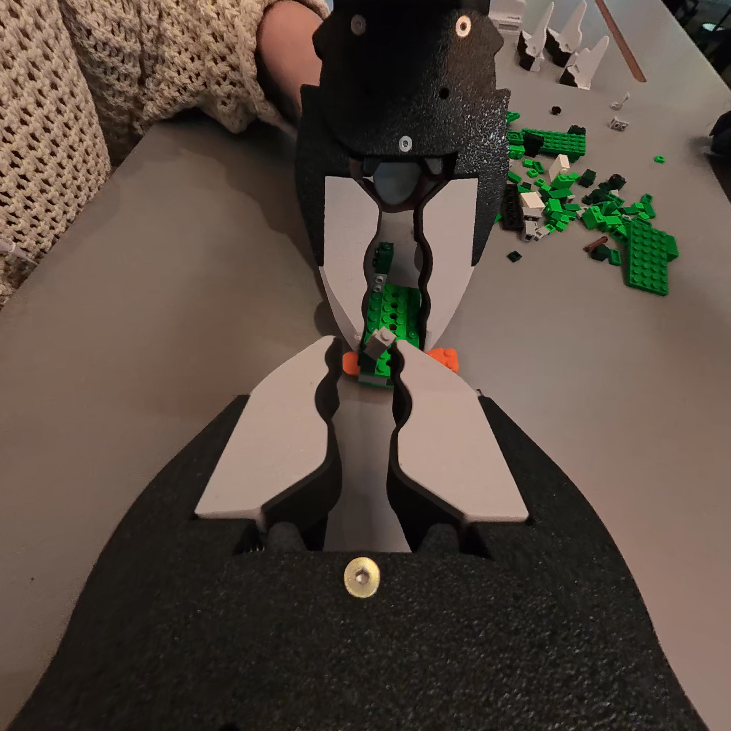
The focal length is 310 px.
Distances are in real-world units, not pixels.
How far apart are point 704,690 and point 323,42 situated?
329 mm

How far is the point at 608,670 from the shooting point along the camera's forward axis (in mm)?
41

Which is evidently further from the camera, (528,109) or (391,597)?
(528,109)

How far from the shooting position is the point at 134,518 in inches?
2.39

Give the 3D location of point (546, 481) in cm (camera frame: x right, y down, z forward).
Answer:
(4.1, 2.6, 6.9)

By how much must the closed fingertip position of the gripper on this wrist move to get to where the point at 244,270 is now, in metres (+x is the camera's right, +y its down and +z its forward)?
(-0.086, -0.058, 0.074)

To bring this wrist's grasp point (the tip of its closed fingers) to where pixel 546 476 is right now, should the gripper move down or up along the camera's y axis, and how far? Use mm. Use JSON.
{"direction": "down", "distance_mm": 35}

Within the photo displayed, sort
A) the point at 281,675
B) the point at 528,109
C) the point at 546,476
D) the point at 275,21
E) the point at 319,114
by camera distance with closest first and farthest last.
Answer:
1. the point at 281,675
2. the point at 546,476
3. the point at 319,114
4. the point at 275,21
5. the point at 528,109

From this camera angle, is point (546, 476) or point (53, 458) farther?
point (53, 458)

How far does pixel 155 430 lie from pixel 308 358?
0.113 m

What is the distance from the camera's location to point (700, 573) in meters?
0.164

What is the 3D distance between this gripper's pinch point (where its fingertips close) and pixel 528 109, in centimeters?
40.8

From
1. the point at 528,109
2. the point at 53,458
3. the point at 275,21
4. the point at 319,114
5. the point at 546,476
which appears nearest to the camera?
the point at 546,476

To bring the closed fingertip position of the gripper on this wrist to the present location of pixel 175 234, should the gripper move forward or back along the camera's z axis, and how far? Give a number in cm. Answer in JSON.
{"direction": "forward", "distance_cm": 8.1}

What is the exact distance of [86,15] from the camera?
0.204 meters

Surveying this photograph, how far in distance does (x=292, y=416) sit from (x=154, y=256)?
0.201 meters

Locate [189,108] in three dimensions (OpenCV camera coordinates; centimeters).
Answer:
(-16.4, -24.0, 28.6)

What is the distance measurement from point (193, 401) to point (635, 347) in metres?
0.301

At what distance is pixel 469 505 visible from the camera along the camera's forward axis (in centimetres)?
6.4

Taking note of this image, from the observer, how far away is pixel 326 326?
0.672ft

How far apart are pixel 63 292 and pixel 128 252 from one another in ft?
0.150

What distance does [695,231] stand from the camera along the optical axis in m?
0.292

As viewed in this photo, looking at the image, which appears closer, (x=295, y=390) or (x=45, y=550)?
(x=295, y=390)

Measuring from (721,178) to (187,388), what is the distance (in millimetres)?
564

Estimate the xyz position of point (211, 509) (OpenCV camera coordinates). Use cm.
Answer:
(-3.1, 3.0, 6.3)

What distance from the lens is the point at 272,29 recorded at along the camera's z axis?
19.1 centimetres

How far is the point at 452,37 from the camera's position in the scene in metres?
0.120
